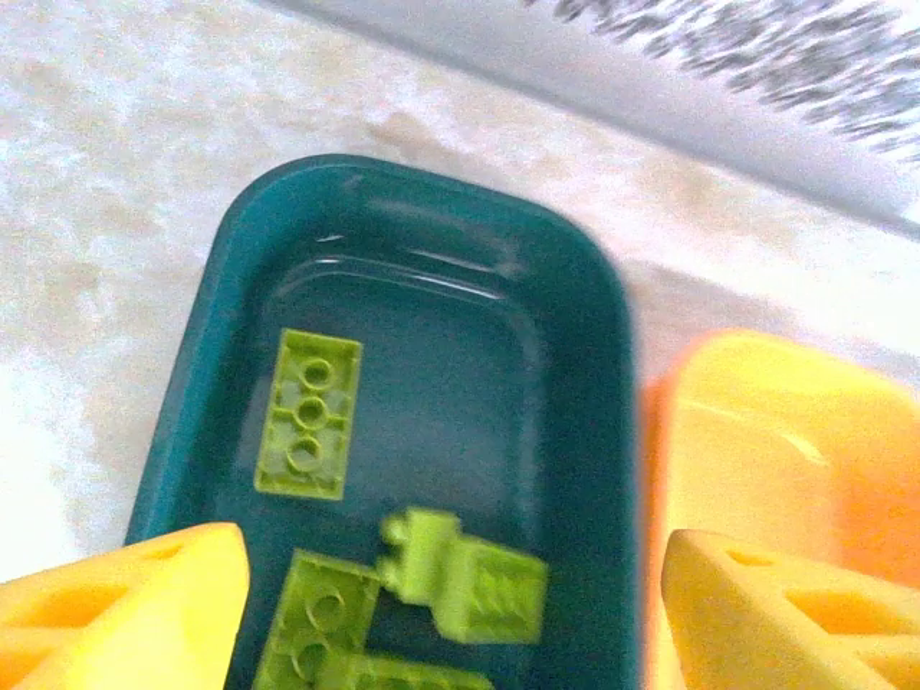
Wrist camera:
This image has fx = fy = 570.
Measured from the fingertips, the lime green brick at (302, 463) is 5.4 in away.
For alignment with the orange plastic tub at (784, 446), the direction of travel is right.
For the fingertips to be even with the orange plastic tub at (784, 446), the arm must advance 7.4 in.
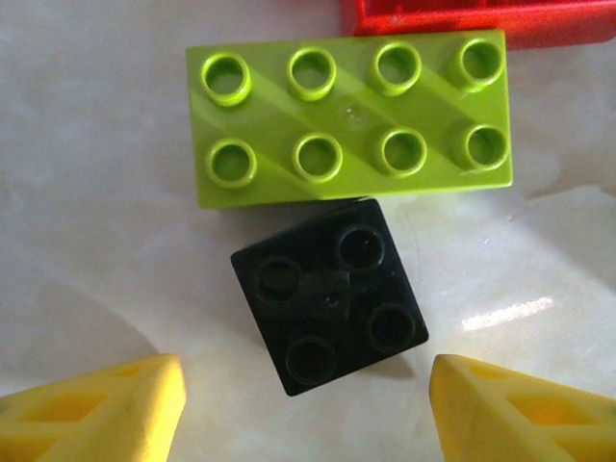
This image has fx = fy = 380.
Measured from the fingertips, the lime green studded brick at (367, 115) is 2.4 in away.
